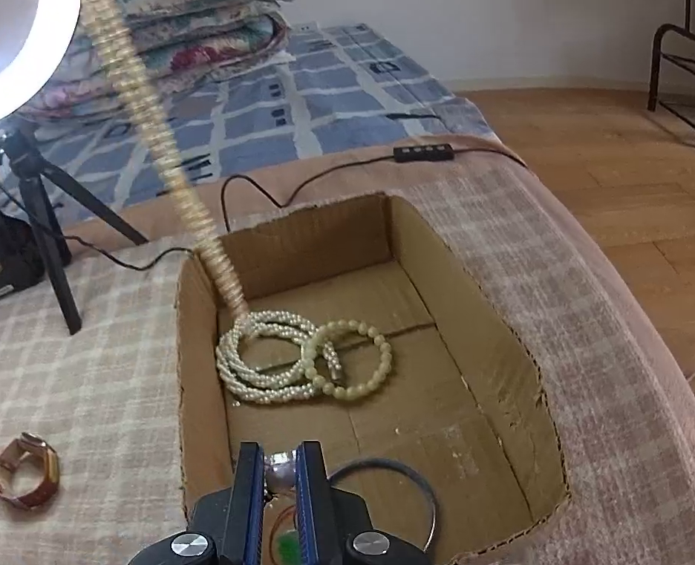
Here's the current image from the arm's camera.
### From the spot at 527,151, how far is the brown leather-strapped watch seen at 29,472 (centimeters)? A rough figure will do.
130

### Q: distance between the spot at 90,177 and the spot at 58,363 (centimeters)? A rough figure will do.
46

### How far does the camera sit from the brown leather-strapped watch seen at 29,472 (centimeters)? A rough figure will do.
26

### From the camera, how far is the spot at 351,245 (centimeters)? A rough figure will do.
36

### distance from camera to the spot at 58,363 (centimeters)? A rough figure will do.
34

### Work out how far the spot at 90,177 is from the camera's viewpoint. [centimeters] A rough figure will do.
68

### Tell me: the spot at 518,278 or the spot at 278,416, which is nearer the camera?
spot at 278,416

